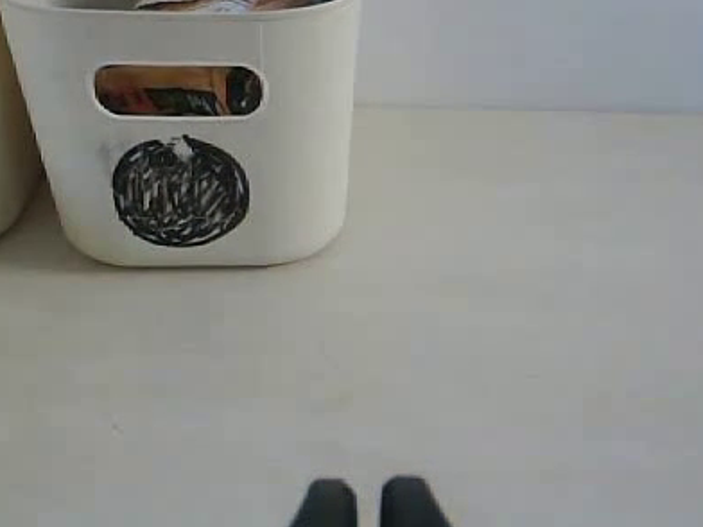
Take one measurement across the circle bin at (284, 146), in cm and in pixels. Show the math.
Actual size ~ 15.5 cm
Edges: (26, 88), (352, 88)
Size in the image = 352 - 26 = 326 px
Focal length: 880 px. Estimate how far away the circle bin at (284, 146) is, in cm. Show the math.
Depth = focal length * actual size / size in the image = 880 * 15.5 / 326 = 41.8 cm
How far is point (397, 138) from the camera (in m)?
0.629
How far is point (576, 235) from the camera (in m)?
0.525
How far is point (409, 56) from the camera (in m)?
0.650
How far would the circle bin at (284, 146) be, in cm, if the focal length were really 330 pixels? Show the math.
Depth = focal length * actual size / size in the image = 330 * 15.5 / 326 = 15.7 cm
